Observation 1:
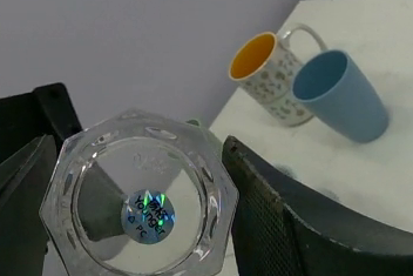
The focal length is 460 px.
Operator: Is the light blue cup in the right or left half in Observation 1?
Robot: Right
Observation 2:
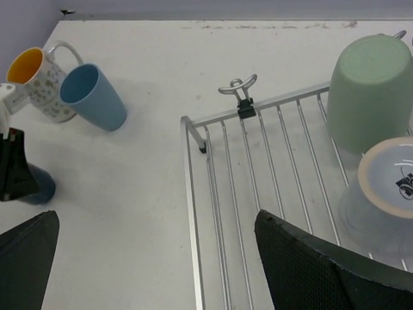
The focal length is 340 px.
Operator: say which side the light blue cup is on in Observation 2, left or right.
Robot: Left
